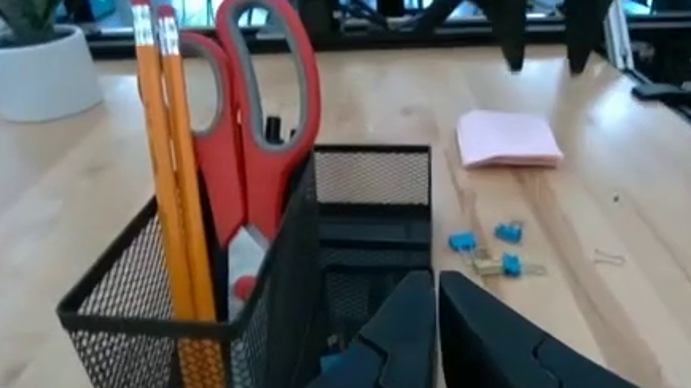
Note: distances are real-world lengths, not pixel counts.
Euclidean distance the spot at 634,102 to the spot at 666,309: 31.6cm
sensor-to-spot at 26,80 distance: 52.5cm
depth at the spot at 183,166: 19.9cm
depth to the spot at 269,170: 20.6cm
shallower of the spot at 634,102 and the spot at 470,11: The spot at 634,102
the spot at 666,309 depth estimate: 26.3cm
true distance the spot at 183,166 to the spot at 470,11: 66.7cm
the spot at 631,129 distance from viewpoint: 45.3cm
